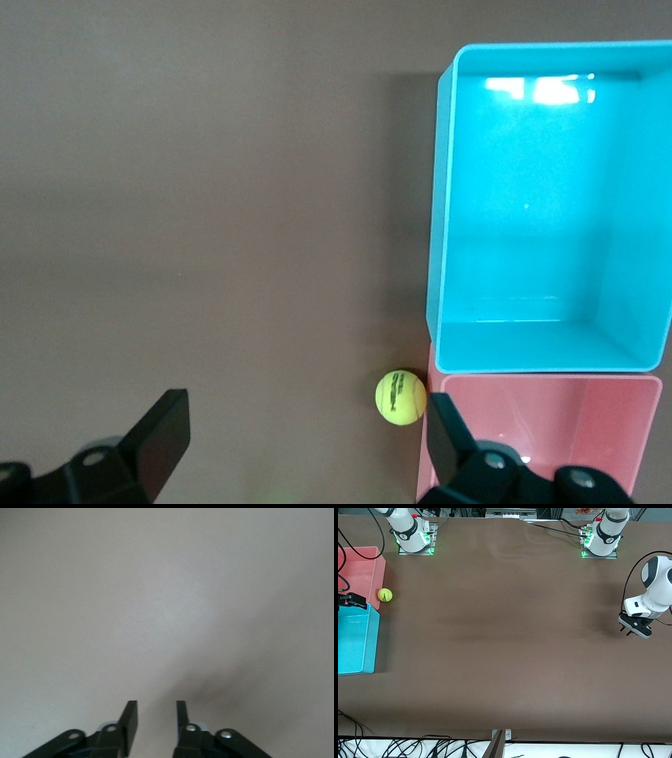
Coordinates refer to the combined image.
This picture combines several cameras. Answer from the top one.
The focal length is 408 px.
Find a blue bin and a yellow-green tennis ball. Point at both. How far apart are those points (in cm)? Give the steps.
Blue bin: at (546, 210), depth ~ 48.6 cm
Yellow-green tennis ball: at (399, 397), depth ~ 52.5 cm
Gap in the image plane ~ 29.3 cm
Depth gap = 52.5 - 48.6 = 3.9 cm
Total distance = sqrt(gap in the image plane**2 + depth gap**2) = sqrt(29.3**2 + 3.9**2) = 29.6 cm
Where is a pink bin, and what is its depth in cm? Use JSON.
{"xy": [556, 431], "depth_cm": 57.2}
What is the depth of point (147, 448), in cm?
11.7
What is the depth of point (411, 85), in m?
0.450
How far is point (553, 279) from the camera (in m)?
0.510
